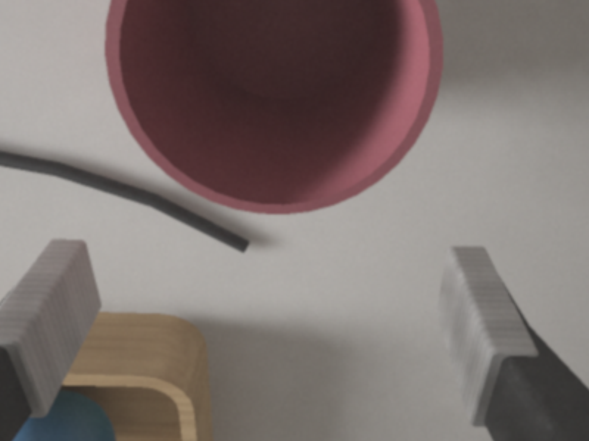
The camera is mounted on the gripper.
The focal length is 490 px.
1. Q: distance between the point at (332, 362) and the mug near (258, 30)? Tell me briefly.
Somewhere around 18.0 centimeters.
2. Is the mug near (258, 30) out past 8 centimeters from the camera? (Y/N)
Y.
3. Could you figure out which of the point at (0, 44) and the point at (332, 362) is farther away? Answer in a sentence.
The point at (332, 362) is the more distant one.
